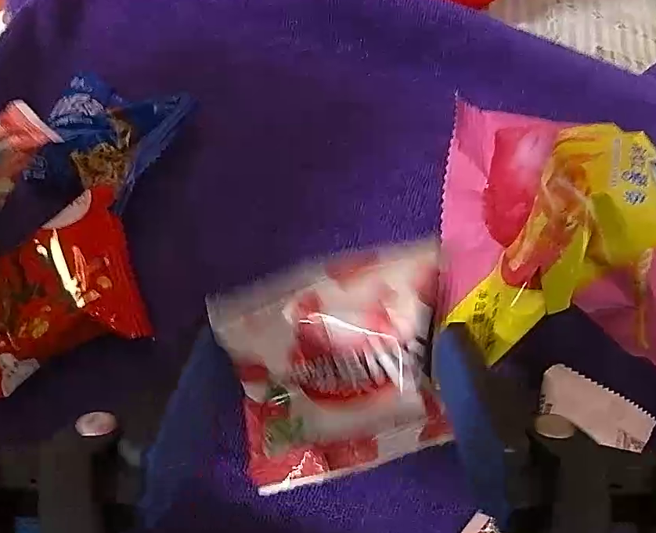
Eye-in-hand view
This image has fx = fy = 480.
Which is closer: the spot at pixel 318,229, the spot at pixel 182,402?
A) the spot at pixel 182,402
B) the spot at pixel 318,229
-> A
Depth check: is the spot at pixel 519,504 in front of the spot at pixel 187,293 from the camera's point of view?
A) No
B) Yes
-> B
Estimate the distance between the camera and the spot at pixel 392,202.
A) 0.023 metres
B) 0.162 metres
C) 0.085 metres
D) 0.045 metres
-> B
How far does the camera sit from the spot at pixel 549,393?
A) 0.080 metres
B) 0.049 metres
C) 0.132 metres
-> C
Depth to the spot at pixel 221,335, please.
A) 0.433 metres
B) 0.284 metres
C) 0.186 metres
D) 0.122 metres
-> D
